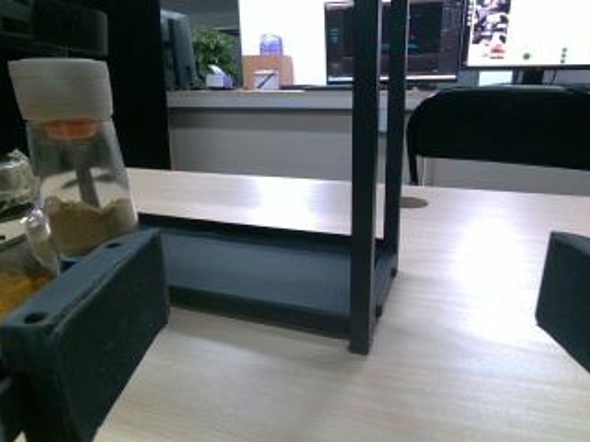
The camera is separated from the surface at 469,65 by 171.2 cm.
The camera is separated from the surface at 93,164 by 26.1 cm.
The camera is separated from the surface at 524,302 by 27.8 cm.
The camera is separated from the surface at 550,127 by 86.2 cm.
